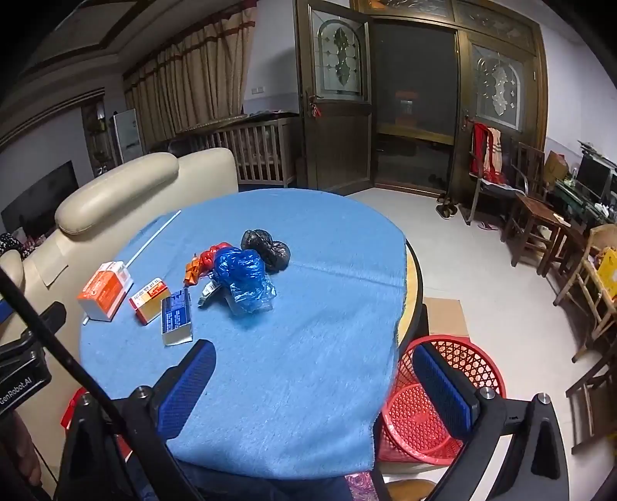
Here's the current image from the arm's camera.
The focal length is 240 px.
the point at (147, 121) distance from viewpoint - 9.0 feet
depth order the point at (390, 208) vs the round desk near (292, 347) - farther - The point at (390, 208)
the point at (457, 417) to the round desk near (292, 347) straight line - 1.0 feet
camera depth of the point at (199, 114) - 8.3 feet
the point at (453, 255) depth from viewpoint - 5.1 feet
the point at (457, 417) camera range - 0.2 feet
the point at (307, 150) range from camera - 6.1 feet
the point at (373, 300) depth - 1.3 feet
